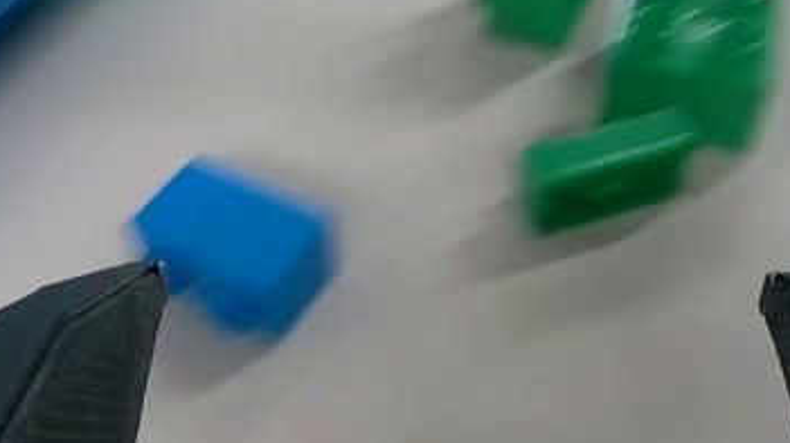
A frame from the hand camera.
From the lens, the blue block at 241,246 is about 0.155 meters away.
To fit around the blue block at 241,246, the fingers should spread 0.024 meters.
A ruler laid along the blue block at 241,246 would read about 0.035 meters.
